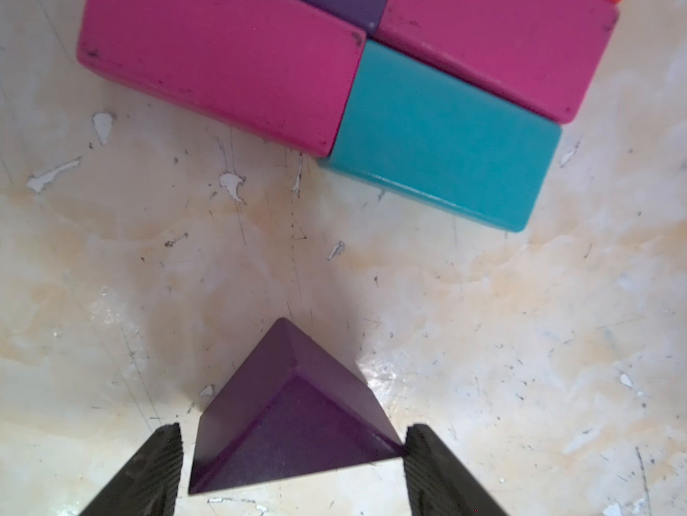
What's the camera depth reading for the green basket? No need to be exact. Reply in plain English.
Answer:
I don't see any green basket in this image.
What's the depth to the point at (592, 375)? No need to be exact. Reply in plain English.
Answer:
Somewhere near 15 cm.
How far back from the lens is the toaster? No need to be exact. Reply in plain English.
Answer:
I can't tell, because I don't see any toaster.
Where in the image can you see a teal block?
Answer:
(442, 154)
